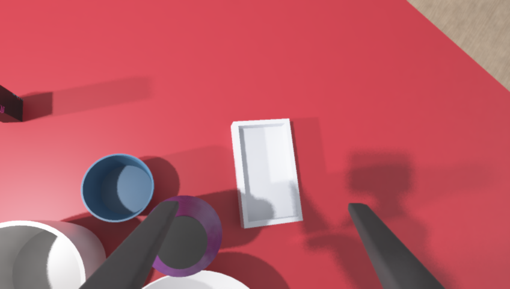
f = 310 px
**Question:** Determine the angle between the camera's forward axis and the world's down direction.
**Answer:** 17 deg

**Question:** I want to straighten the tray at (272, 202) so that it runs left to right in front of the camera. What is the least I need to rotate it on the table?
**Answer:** 83 deg

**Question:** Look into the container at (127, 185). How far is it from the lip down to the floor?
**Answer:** 43 mm

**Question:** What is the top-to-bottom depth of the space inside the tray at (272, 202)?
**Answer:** 16 mm

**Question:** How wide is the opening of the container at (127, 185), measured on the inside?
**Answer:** 58 mm

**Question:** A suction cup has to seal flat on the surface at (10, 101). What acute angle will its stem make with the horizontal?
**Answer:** 0 deg

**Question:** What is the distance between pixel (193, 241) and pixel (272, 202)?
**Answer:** 173 mm

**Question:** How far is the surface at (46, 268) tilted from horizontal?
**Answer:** 0 deg

